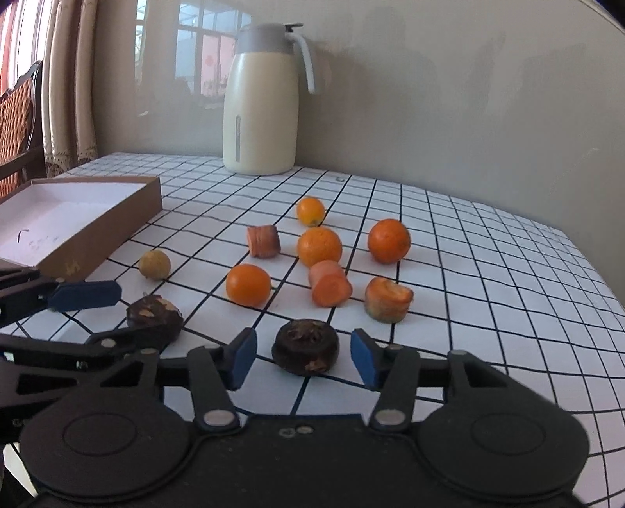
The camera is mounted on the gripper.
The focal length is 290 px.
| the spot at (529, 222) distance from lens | 44.1 cm |
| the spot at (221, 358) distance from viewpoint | 9.3 cm |
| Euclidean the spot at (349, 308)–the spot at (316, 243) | 6.2 cm |
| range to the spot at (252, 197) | 39.5 cm |
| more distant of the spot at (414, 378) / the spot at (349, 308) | the spot at (349, 308) |
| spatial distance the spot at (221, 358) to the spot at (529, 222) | 59.0 cm |
